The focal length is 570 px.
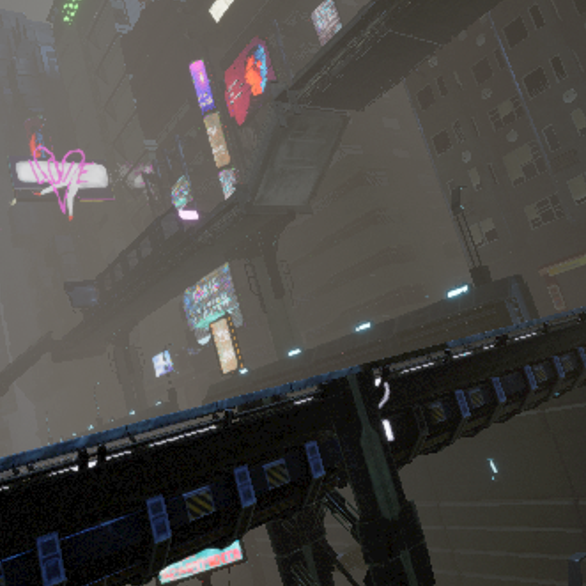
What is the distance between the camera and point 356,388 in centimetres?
990

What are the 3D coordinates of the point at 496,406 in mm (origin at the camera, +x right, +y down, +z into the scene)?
(4207, 2361, 12161)

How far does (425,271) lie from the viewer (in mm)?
41674

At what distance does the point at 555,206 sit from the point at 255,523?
2787cm

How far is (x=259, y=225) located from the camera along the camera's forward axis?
1483 inches

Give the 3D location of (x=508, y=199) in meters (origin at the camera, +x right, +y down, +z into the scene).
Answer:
(12.04, -5.32, 32.69)

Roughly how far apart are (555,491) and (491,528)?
3291 millimetres

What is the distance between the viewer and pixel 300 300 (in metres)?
48.3

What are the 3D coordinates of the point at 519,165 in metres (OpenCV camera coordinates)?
(12.48, -7.12, 32.28)

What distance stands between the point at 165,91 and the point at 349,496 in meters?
46.8

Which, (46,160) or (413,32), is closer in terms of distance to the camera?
(413,32)

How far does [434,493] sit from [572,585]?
9194 mm

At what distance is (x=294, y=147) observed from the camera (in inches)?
1292

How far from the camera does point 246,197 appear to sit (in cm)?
3385

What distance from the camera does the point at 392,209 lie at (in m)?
42.4

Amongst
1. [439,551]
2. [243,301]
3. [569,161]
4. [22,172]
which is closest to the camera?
[439,551]

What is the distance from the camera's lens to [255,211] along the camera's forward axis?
3399 centimetres

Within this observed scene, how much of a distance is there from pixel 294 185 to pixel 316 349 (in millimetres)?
10625

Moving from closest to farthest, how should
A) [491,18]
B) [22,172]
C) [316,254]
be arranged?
[491,18] → [316,254] → [22,172]

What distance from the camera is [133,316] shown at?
54.0 metres

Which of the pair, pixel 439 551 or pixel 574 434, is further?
pixel 439 551

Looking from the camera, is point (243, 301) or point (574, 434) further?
point (243, 301)

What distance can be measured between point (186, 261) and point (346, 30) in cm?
2051
